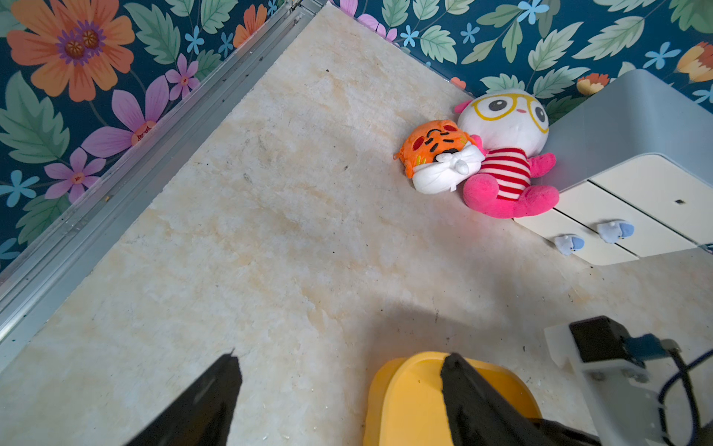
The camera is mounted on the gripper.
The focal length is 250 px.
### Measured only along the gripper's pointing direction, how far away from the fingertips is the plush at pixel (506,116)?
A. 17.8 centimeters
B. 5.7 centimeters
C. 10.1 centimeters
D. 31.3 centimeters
D.

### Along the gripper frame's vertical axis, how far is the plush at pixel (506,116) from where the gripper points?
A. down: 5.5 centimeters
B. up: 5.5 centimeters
B.

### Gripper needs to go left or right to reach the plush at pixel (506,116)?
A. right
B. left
A.

